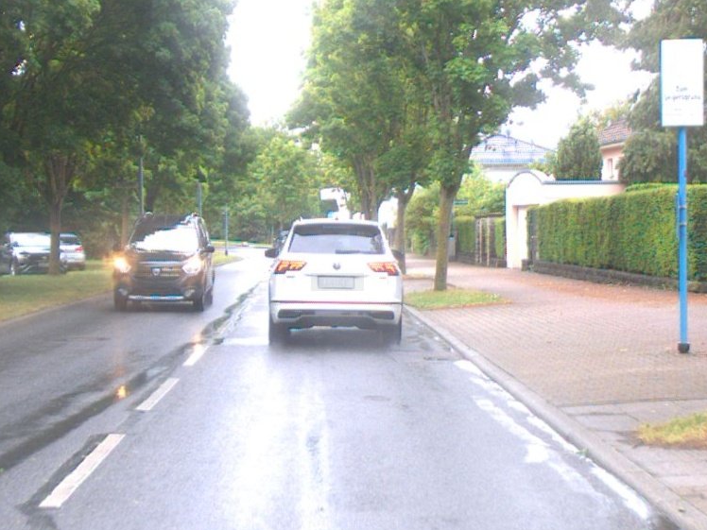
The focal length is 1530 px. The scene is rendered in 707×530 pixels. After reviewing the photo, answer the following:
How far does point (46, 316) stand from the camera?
26211 millimetres

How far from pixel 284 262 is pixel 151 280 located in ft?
32.8

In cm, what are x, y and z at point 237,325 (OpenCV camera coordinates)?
(-183, 92, 2425)

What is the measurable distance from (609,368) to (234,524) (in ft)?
27.4

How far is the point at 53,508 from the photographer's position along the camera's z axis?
319 inches

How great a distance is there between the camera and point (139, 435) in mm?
10856

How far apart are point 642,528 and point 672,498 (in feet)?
2.78

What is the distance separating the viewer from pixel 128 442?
10.6m

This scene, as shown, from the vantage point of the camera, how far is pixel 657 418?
11.7 m

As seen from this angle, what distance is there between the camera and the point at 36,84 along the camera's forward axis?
1448 inches

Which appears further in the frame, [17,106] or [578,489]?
[17,106]

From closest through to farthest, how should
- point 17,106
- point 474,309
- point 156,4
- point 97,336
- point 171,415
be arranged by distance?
point 171,415, point 97,336, point 474,309, point 156,4, point 17,106

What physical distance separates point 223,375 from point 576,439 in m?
5.35

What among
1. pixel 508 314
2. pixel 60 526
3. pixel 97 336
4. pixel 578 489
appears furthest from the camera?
pixel 508 314

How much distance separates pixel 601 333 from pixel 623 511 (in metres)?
11.8

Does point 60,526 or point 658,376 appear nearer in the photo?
point 60,526

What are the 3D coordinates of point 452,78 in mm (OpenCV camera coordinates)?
(2172, -3887, 33395)

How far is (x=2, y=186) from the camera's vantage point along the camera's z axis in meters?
33.6

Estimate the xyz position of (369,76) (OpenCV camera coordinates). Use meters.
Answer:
(0.49, -5.76, 48.67)

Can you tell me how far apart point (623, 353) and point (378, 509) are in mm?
9157

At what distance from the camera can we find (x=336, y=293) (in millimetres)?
19462

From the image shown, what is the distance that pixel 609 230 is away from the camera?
38671mm

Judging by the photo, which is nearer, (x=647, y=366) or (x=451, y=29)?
(x=647, y=366)
